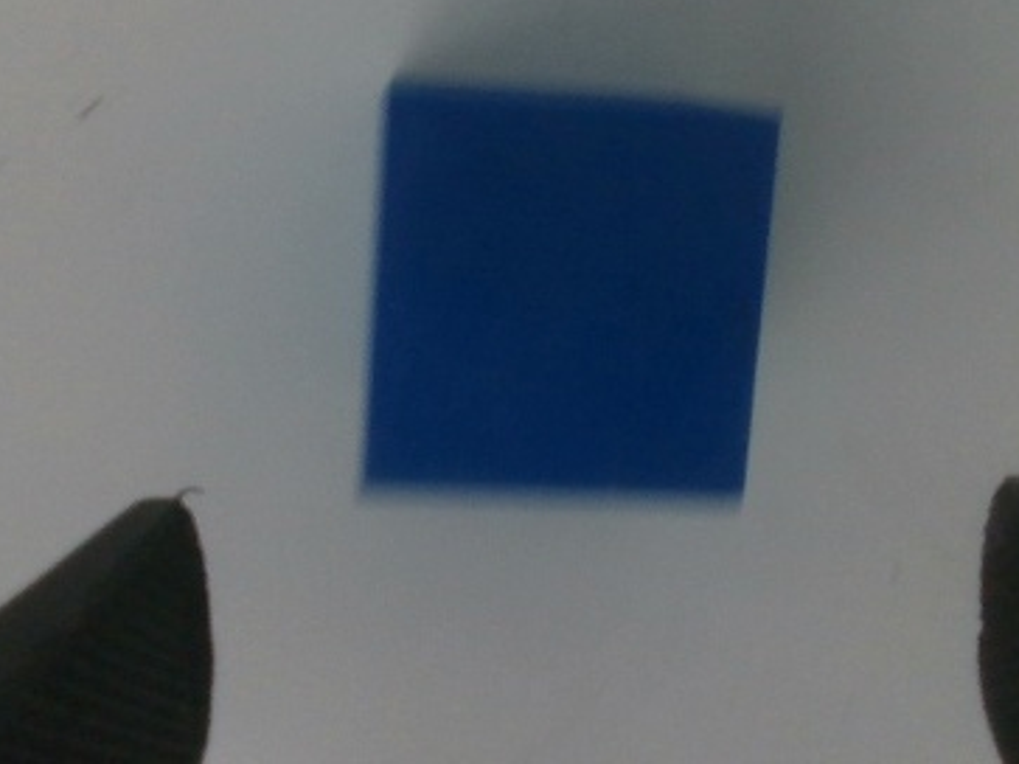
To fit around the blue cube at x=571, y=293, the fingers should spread 4.9 cm.
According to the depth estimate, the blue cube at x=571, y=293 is 15.9 cm from the camera.
